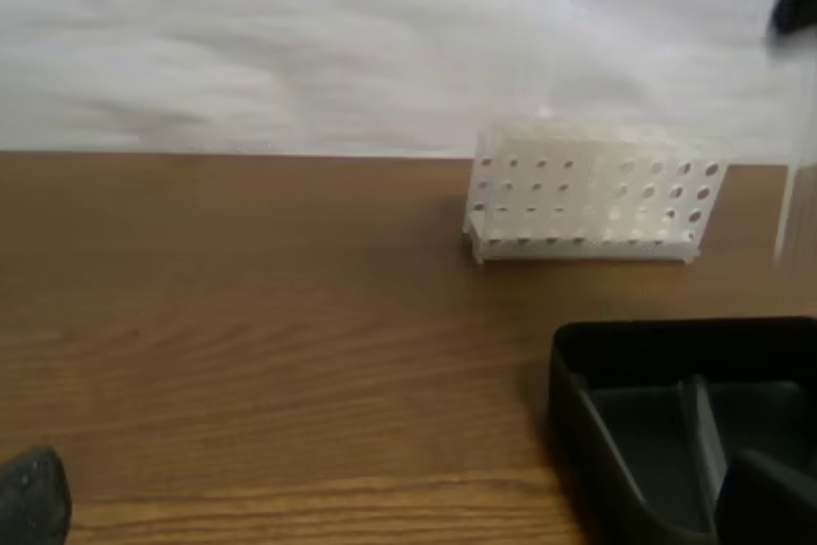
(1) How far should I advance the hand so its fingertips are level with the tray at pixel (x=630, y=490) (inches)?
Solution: 5.2 in
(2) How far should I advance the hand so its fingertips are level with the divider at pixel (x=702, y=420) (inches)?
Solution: 8.4 in
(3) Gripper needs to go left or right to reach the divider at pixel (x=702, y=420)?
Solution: right
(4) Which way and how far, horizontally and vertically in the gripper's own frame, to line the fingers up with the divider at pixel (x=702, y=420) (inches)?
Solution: 6.4 in right, 6.7 in down
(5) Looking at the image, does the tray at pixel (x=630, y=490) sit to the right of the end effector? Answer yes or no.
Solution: yes
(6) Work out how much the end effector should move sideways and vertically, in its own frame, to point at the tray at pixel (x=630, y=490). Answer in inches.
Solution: 3.8 in right, 5.4 in down
